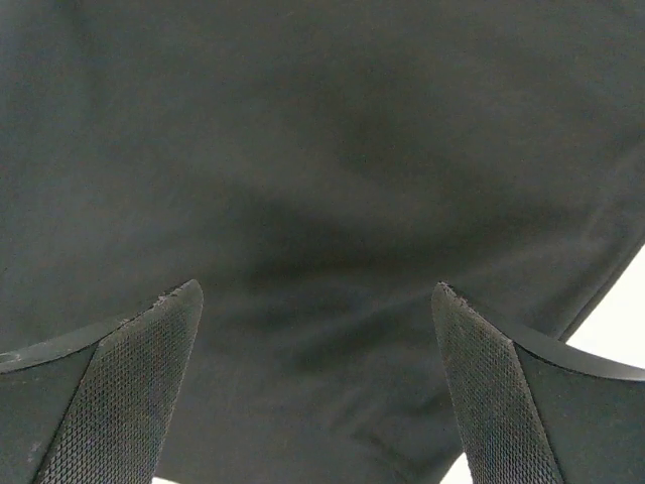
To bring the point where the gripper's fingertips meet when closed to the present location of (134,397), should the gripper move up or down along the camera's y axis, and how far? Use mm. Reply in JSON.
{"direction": "down", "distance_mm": 21}

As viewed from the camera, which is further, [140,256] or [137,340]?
[140,256]

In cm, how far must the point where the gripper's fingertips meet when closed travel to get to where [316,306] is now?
6.1

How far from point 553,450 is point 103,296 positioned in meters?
0.200

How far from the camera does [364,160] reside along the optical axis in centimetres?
19.0

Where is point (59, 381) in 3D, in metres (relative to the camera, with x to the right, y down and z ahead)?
(-0.050, 0.026, 0.072)

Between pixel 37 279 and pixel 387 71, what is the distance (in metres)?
0.195

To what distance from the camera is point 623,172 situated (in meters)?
0.205

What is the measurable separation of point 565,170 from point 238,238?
6.68 inches

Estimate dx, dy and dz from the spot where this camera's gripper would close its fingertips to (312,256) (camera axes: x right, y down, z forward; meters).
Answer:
(-0.004, -0.010, 0.051)

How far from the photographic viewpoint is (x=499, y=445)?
0.089 meters

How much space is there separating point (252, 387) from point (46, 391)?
0.161 meters

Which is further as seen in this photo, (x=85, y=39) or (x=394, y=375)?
(x=394, y=375)

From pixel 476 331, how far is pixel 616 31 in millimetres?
175

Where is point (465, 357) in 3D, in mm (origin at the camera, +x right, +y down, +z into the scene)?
(37, 33, 110)

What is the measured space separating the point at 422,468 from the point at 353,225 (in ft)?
0.544

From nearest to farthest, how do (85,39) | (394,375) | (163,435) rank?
(163,435) < (85,39) < (394,375)

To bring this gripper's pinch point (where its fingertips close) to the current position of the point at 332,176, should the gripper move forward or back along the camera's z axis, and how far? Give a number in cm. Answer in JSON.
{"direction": "forward", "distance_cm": 4.1}

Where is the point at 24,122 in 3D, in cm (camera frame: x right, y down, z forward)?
(-13.4, -5.1, 17.1)

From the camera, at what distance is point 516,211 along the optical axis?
20.5 cm

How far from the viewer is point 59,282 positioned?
192 millimetres

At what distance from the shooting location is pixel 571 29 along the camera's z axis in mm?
182

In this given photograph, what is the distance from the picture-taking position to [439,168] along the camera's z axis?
7.65 inches

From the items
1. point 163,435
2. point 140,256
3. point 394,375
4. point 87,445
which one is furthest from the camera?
point 394,375

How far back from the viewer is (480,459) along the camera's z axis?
100 mm

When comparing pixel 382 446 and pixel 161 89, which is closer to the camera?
pixel 161 89

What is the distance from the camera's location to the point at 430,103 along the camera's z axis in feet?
0.607
